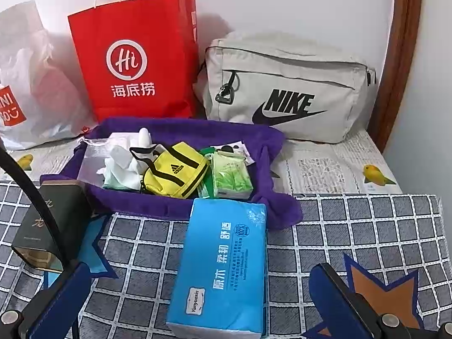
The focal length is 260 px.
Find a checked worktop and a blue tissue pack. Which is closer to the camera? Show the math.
Checked worktop: pixel (362, 240), depth ~ 30.6 cm
Blue tissue pack: pixel (220, 273), depth ~ 23.7 cm
Depths: 23.7 < 30.6
Closer to the camera: blue tissue pack
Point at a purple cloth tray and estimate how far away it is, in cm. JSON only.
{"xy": [279, 206], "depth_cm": 33.5}
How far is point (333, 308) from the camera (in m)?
0.077
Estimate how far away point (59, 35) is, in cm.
49.9
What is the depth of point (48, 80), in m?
0.428
